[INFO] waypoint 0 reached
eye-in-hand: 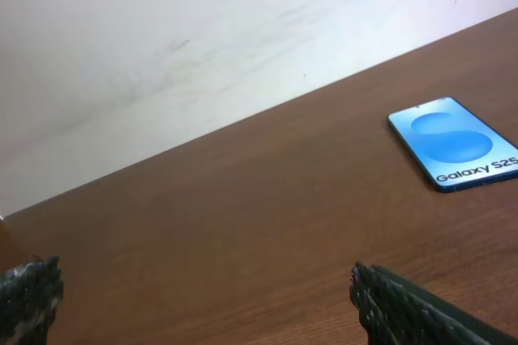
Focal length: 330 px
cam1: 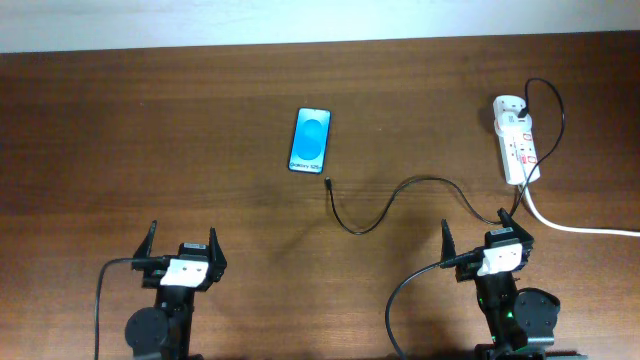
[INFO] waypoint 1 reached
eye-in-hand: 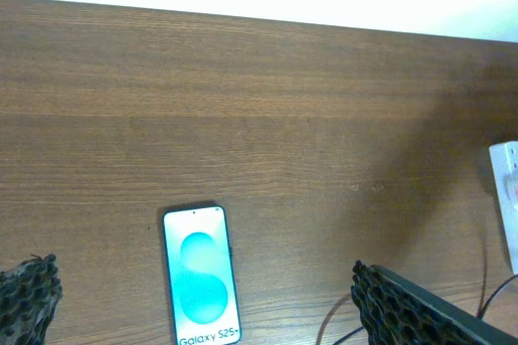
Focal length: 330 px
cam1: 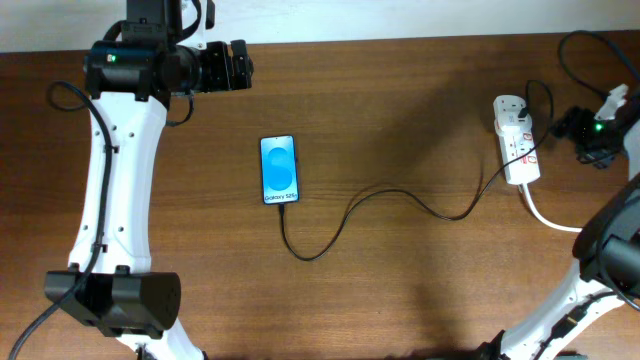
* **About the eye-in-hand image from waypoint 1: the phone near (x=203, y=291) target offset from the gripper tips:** 1.0 cm to the left, 22.3 cm down and 20.1 cm forward
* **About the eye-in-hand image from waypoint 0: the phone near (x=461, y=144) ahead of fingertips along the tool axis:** 23.4 cm
